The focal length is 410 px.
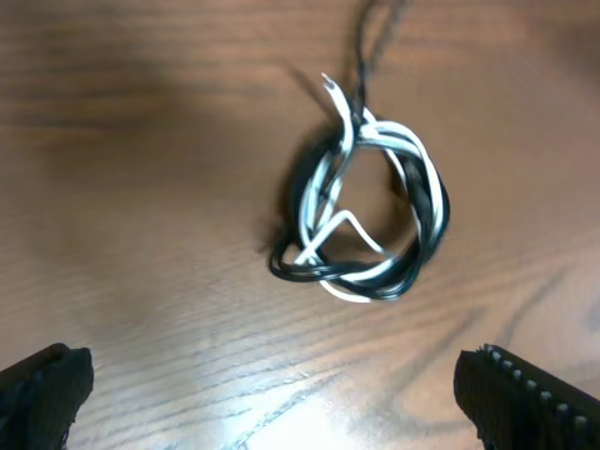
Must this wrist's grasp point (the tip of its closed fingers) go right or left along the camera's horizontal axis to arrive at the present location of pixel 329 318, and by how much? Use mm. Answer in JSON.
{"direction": "right", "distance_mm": 25}

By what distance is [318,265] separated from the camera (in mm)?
222

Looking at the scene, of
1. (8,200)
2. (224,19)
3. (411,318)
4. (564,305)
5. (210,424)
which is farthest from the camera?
(564,305)

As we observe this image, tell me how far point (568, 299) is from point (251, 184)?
0.846 feet

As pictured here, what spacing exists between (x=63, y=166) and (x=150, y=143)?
49 millimetres

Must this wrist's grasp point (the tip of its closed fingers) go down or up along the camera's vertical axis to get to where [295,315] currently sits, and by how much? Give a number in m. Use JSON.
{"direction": "down", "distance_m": 0.022}

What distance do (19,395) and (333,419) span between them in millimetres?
213

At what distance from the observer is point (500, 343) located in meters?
0.30

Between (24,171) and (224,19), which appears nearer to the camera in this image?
(24,171)

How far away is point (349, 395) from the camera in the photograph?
0.26 m

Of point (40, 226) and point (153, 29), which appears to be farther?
point (153, 29)

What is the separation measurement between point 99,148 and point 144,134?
0.03 m

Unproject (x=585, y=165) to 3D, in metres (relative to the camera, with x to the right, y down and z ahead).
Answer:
(0.230, -0.048, 0.338)

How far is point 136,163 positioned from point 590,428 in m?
0.22

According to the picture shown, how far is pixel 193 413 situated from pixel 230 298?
0.07 m

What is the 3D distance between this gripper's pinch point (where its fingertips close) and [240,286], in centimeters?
14.9

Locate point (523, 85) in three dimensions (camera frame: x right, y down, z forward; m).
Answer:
(0.174, -0.109, 0.325)

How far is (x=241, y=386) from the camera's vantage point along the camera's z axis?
0.772 ft

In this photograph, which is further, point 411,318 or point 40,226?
point 411,318

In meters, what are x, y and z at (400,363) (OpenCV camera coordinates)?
(0.066, 0.091, 0.270)

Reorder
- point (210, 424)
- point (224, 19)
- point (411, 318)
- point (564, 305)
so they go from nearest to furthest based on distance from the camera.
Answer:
point (210, 424), point (224, 19), point (411, 318), point (564, 305)

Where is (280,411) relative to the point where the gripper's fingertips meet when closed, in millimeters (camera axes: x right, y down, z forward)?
(-5, 78, 146)

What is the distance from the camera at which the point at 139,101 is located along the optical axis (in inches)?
9.10

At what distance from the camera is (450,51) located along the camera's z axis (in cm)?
30.6

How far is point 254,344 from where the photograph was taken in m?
0.24

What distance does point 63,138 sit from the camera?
0.710ft

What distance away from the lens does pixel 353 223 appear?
0.872 feet
